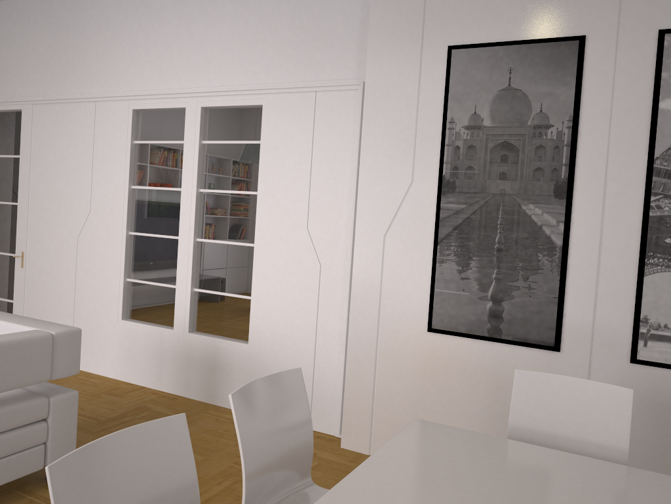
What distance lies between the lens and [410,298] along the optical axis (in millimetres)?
3716

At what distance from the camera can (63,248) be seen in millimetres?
5446

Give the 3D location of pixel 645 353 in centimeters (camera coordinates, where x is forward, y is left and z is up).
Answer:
(310, -165, -60)

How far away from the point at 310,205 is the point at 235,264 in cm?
84

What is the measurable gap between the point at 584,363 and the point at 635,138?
4.14ft

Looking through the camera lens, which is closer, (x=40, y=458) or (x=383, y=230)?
(x=40, y=458)

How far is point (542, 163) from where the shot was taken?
3.33 m

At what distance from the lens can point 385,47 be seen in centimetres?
379

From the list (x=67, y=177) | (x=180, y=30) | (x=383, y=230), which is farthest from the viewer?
(x=67, y=177)

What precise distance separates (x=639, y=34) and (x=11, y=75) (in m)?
5.57

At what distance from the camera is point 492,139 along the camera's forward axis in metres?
3.46

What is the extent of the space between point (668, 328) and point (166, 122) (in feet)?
13.0

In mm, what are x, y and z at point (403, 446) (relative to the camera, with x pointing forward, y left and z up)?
(2167, -253, -770)

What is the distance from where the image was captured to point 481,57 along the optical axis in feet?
11.4

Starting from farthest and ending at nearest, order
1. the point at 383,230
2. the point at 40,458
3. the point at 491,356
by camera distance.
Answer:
1. the point at 383,230
2. the point at 491,356
3. the point at 40,458

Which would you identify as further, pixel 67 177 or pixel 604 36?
pixel 67 177

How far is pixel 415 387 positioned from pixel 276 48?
8.66 feet

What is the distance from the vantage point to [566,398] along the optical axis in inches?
98.4

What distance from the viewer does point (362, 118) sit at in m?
4.02

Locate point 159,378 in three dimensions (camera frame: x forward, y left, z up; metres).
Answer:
(4.91, 1.49, -1.17)

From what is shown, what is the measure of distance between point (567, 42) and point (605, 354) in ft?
5.72

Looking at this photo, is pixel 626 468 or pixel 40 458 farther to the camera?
pixel 40 458

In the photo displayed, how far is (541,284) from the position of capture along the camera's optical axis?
3336mm
